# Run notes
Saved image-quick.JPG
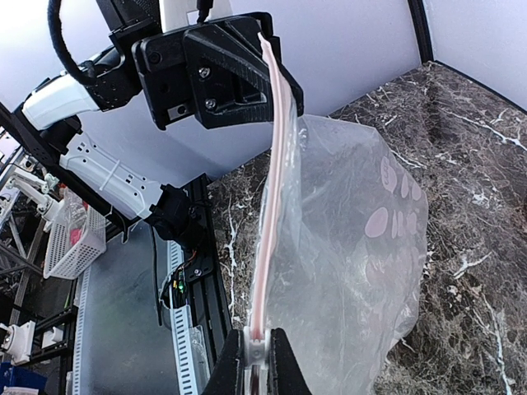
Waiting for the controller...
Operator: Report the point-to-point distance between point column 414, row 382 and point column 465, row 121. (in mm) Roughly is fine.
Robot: Straight line: 479 millimeters.
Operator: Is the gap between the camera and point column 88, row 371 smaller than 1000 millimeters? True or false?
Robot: True
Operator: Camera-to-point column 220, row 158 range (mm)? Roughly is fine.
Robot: Approximately 723 millimeters.
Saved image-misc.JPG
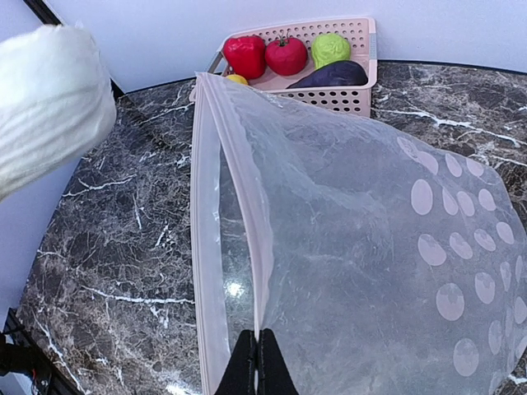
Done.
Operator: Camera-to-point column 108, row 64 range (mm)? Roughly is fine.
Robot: 689 millimeters, roughly.
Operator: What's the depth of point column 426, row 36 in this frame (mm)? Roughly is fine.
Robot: 387 millimeters or so.
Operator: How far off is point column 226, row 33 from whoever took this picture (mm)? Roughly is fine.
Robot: 523 millimeters, roughly.
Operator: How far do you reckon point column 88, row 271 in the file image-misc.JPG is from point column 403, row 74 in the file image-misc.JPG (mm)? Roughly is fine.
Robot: ~678 millimeters
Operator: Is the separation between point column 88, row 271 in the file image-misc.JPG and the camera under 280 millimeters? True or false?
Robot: False
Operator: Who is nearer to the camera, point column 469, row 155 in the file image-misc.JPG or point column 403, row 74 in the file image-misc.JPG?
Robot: Point column 469, row 155 in the file image-misc.JPG is closer to the camera.
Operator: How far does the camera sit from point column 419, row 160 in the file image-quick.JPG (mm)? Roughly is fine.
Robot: Close to 454 millimeters.
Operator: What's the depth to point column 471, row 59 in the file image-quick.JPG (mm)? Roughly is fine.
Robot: Looks like 475 millimeters.
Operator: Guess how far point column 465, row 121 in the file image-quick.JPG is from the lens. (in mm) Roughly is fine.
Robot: 444 millimeters from the camera.
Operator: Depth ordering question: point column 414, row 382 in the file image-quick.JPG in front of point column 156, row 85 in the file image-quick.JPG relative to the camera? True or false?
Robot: False
